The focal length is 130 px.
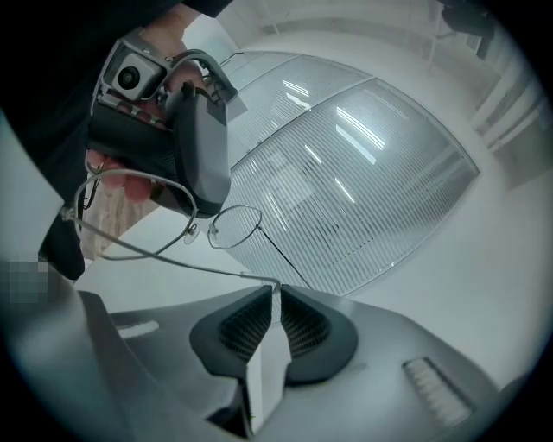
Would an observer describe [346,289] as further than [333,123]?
No

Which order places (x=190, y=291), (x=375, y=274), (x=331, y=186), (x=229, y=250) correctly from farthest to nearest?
1. (x=229, y=250)
2. (x=331, y=186)
3. (x=375, y=274)
4. (x=190, y=291)

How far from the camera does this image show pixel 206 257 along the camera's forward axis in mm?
465

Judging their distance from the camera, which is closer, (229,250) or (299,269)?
(299,269)

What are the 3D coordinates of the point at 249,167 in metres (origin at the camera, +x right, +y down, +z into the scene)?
(-0.187, -0.354, 0.833)

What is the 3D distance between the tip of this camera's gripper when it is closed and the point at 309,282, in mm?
561

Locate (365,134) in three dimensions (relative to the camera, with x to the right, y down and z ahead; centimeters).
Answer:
(49.0, -48.2, 56.9)

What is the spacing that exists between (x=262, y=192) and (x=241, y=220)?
0.21 m

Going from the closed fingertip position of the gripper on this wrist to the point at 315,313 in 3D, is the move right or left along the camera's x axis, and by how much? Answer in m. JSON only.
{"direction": "right", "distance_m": 0.029}

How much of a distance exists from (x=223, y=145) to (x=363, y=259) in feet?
2.11

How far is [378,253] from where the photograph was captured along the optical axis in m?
0.48

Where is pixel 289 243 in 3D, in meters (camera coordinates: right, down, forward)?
(0.060, 0.115, 0.657)

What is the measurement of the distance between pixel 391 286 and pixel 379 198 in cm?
38.7

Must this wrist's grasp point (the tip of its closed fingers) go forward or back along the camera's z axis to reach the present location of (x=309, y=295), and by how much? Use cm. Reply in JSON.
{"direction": "back", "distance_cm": 2.5}

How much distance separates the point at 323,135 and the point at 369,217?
0.53m

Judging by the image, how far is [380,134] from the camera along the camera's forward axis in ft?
1.75

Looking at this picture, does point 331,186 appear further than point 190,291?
Yes

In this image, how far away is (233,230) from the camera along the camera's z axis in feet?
2.65

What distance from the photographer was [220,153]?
74mm

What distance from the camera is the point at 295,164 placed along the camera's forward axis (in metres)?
0.71

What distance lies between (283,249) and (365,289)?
426mm

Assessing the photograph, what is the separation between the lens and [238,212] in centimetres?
81.3

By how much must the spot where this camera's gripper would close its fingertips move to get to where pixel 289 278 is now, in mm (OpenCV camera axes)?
(67, 239, 516)

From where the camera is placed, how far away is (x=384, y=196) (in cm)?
50.6

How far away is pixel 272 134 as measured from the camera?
31.59 inches

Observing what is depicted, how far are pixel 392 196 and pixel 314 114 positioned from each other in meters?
0.69

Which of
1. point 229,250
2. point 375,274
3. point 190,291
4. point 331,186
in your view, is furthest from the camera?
point 229,250
